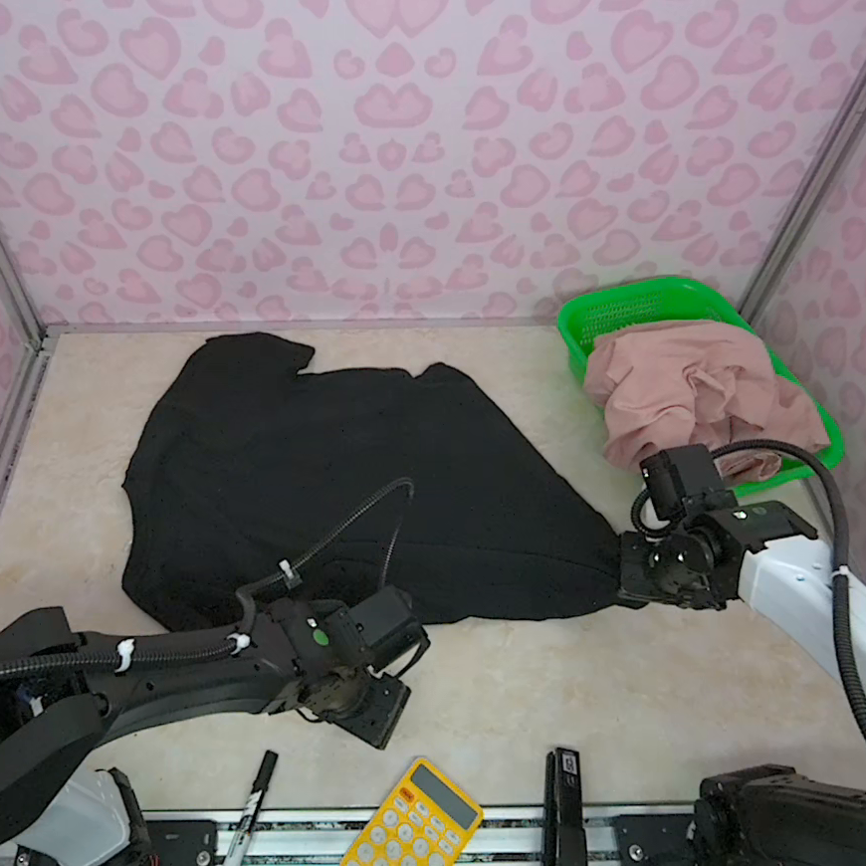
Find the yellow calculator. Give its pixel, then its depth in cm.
(400, 861), 73.5 cm
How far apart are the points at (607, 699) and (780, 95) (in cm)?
79.2
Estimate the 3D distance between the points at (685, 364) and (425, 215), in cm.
42.4
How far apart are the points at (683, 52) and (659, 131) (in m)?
0.109
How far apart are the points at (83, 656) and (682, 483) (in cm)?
52.5
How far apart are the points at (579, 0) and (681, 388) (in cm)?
48.0
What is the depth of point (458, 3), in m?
0.891
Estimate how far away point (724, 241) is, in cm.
114.8
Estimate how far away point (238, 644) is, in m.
0.540
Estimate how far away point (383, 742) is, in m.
0.738
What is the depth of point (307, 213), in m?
1.109
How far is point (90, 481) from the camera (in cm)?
105.1
